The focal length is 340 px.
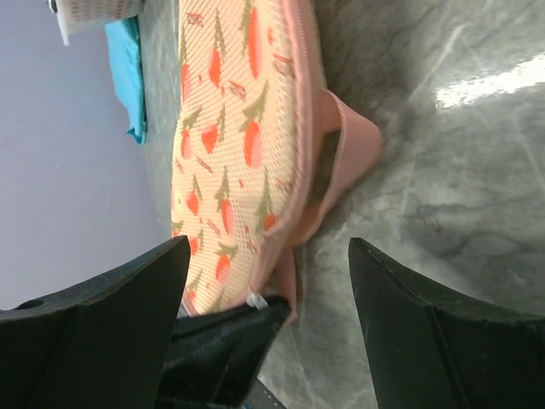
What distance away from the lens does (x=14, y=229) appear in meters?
0.687

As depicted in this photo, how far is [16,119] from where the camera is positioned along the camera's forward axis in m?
0.693

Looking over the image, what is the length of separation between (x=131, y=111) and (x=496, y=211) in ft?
2.173

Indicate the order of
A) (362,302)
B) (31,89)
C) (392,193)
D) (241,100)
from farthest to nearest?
(31,89)
(241,100)
(392,193)
(362,302)

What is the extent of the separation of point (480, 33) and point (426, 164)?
1.89 inches

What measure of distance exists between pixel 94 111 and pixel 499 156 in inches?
33.16

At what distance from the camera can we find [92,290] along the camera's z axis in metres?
0.085

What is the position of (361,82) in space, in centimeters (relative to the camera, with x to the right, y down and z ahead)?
(3.8, -5.6, 15.4)

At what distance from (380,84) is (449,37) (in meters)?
0.034

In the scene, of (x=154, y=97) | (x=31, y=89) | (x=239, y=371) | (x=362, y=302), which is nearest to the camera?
(x=362, y=302)

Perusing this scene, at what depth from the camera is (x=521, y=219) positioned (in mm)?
108

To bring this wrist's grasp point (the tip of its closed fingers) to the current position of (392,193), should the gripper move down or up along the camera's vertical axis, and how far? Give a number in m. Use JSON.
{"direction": "up", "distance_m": 0.023}

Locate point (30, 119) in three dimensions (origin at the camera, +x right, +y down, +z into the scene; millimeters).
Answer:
(-530, -176, 704)

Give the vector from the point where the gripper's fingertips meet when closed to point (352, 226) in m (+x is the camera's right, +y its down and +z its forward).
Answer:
(0.045, -0.006, 0.033)

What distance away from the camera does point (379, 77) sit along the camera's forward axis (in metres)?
0.145

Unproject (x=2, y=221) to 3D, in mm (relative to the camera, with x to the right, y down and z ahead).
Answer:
(-567, 38, 679)

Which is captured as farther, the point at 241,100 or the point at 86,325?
the point at 241,100

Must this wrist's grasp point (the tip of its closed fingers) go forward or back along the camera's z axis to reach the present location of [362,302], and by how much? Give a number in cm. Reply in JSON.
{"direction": "back", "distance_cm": 2.5}

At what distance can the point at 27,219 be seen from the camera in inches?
27.50

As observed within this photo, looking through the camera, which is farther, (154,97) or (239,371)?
(154,97)

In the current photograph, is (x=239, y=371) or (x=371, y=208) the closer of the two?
(x=371, y=208)

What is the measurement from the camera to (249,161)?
185 millimetres

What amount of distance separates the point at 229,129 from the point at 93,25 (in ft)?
1.219

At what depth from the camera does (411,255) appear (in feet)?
0.495

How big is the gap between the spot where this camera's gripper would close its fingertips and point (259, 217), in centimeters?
4.3

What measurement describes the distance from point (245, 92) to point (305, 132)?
0.166 ft

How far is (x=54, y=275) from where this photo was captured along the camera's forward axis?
2.360ft
